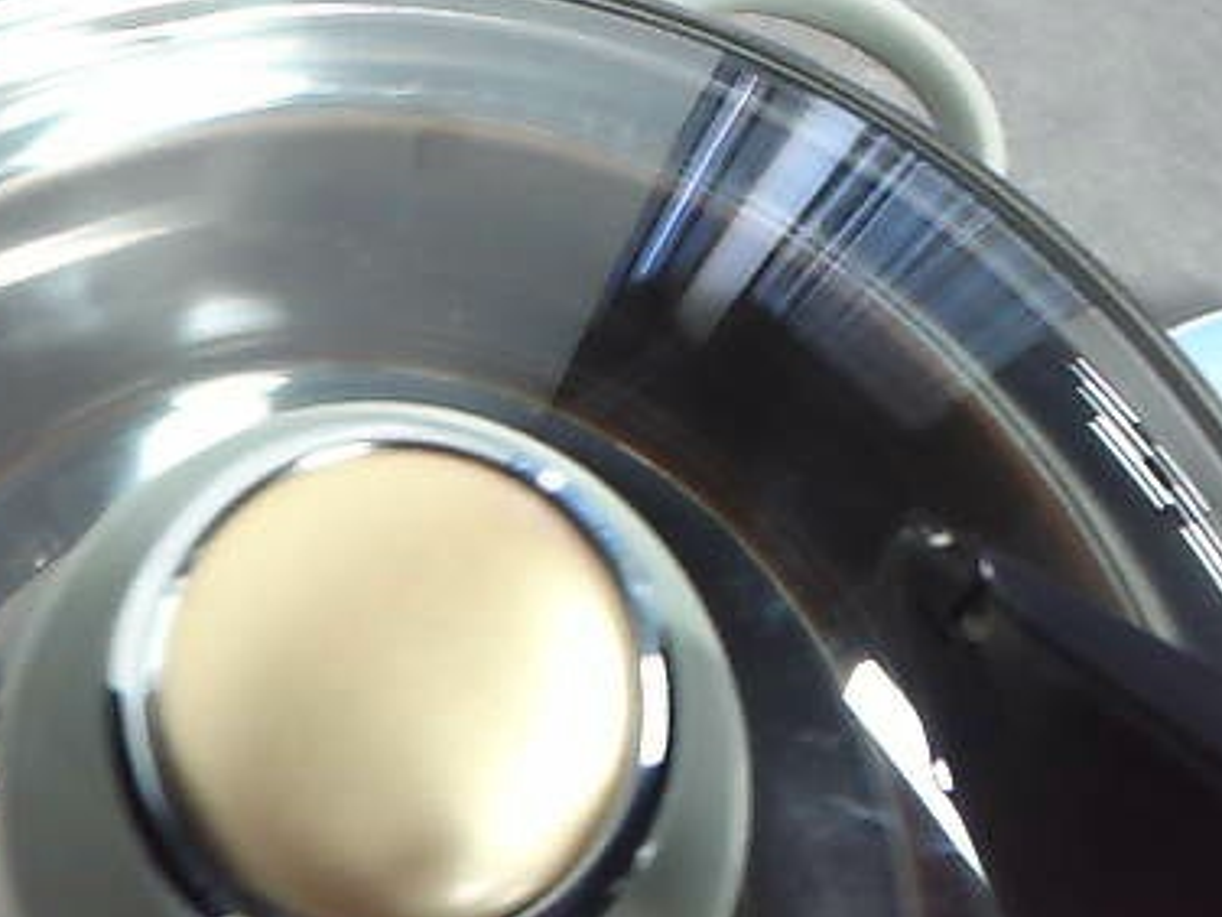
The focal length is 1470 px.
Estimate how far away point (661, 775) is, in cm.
12.0
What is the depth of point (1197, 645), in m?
0.19
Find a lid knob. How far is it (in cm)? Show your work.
Location: (394, 694)
Edges: (157, 695), (638, 695)
Apparent span = 638 - 157 = 481 px
Real span ~ 3.9 cm
Distance from the camera = focal length * real span / apparent span = 1470 * 3.9 / 481 = 11.9 cm
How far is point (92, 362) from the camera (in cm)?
24.1
